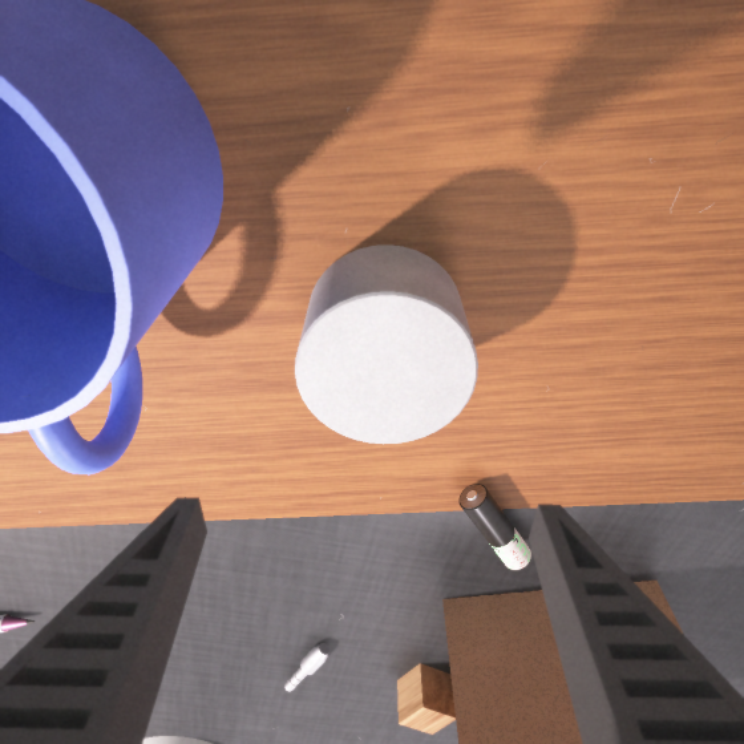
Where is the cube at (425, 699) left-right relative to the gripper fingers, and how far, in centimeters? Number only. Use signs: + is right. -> 3.3
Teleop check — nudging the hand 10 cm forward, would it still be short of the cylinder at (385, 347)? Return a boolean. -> false
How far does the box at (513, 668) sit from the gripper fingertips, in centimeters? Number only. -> 19.6
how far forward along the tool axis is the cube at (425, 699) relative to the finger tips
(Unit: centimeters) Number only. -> 7.5
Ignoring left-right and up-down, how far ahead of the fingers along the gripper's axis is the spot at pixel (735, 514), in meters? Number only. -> 0.097
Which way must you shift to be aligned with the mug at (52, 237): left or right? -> left
